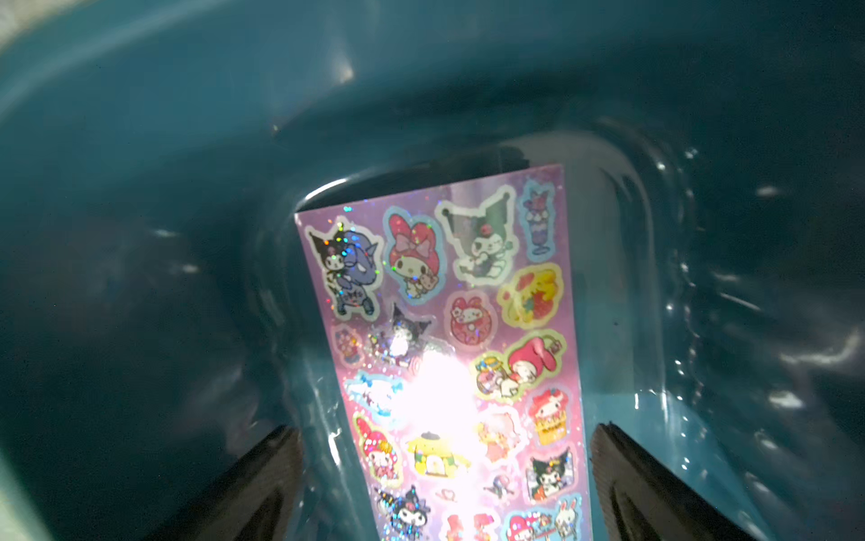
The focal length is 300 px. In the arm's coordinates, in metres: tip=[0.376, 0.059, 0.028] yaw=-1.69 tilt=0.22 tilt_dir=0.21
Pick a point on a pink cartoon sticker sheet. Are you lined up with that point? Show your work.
Pink cartoon sticker sheet: pixel (442, 374)
Spot straight below the gripper: (445, 401)
Offset right in the picture ≈ -0.001 m
Offset up in the picture ≈ 0.010 m
Picture right, in the arm's axes = (cos(yaw), sin(yaw)) = (cos(-1.69), sin(-1.69)) = (-0.119, -0.993)
Picture up, in the arm's axes = (-sin(yaw), cos(yaw)) = (0.993, -0.119)
Move = offset right * picture right + offset up * picture up = -0.001 * (-0.119, -0.993) + 0.010 * (0.993, -0.119) = (0.010, 0.000) m
New position = tip + move = (0.376, 0.059) + (0.010, 0.000) = (0.386, 0.059) m
Distance to move = sqrt(0.010^2 + 0.000^2) = 0.010 m
Lined up (within 0.02 m)? 0.010 < 0.02, so yes
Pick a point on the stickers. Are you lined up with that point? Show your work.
Stickers: pixel (435, 290)
Spot straight below the gripper: (445, 401)
Offset right in the picture ≈ -0.004 m
Offset up in the picture ≈ 0.040 m
Picture right, in the arm's axes = (cos(yaw), sin(yaw)) = (cos(-1.69), sin(-1.69)) = (-0.119, -0.993)
Picture up, in the arm's axes = (-sin(yaw), cos(yaw)) = (0.993, -0.119)
Move = offset right * picture right + offset up * picture up = -0.004 * (-0.119, -0.993) + 0.040 * (0.993, -0.119) = (0.040, -0.001) m
New position = tip + move = (0.376, 0.059) + (0.040, -0.001) = (0.416, 0.058) m
Distance to move = sqrt(0.040^2 + (-0.001)^2) = 0.040 m
Lined up (within 0.02 m)? 0.040 >= 0.02, so no
